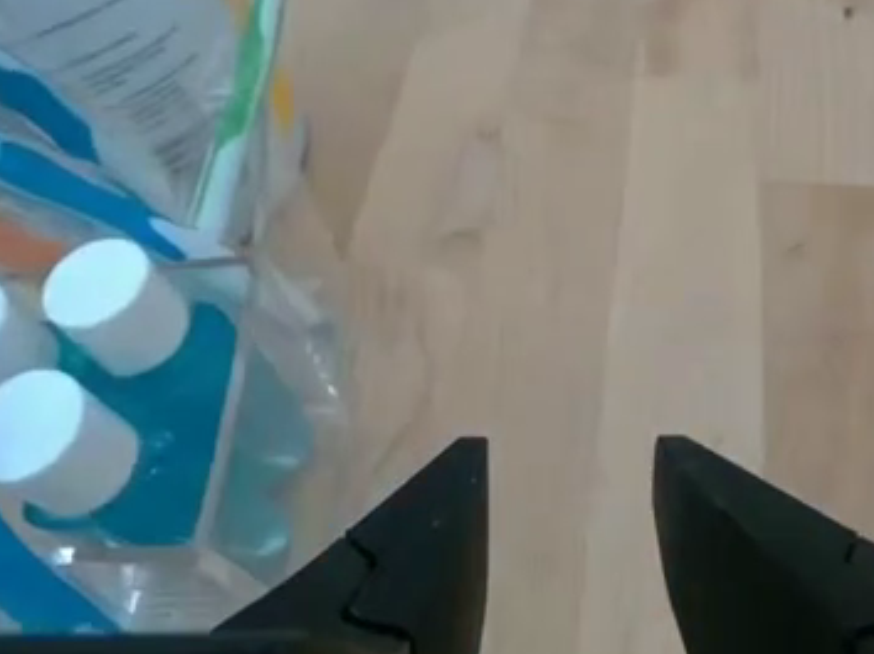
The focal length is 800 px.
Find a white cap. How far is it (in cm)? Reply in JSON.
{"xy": [50, 442], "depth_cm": 14.0}
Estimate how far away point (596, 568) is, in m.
0.212
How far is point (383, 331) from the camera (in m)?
0.261
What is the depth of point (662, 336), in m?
0.247
